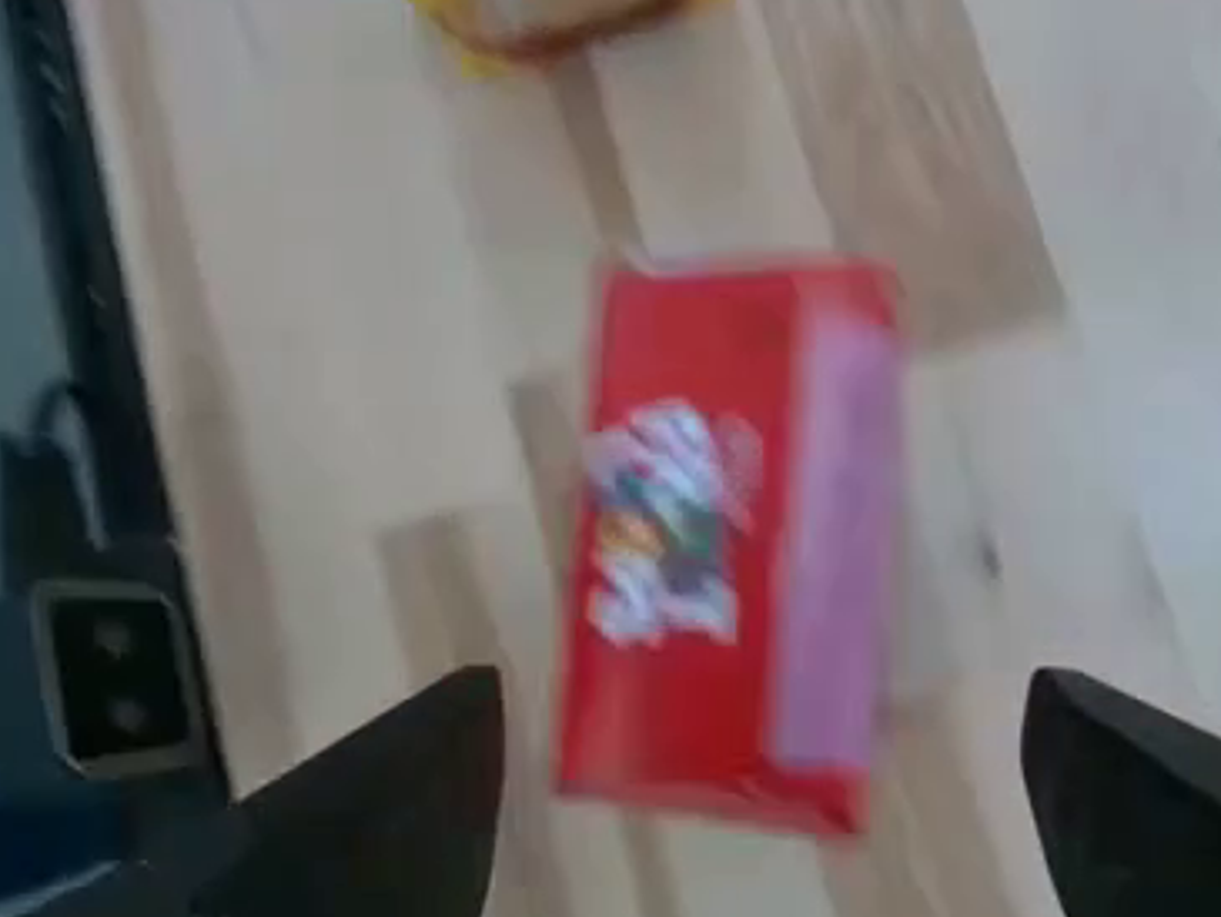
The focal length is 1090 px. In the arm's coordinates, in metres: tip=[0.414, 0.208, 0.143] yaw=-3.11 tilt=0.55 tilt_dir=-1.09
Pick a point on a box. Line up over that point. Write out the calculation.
Box: at (724, 543)
Where the gripper would land: (792, 708)
Offset right in the image ~ -0.008 m
Offset up in the image ~ 0.019 m
Image right, in the arm's axes = (cos(yaw), sin(yaw)) = (cos(-3.11), sin(-3.11)) = (-1.000, -0.032)
Image up, in the arm's axes = (-sin(yaw), cos(yaw)) = (0.032, -1.000)
Move = offset right * image right + offset up * image up = -0.008 * (-1.000, -0.032) + 0.019 * (0.032, -1.000) = (0.009, -0.019) m
Target = tip + move = (0.414, 0.208) + (0.009, -0.019) = (0.423, 0.189) m
Length of the move = sqrt(0.009**2 + (-0.019)**2) = 0.021 m
Lined up before the move (within 0.02 m)? 0.021 >= 0.02, so no
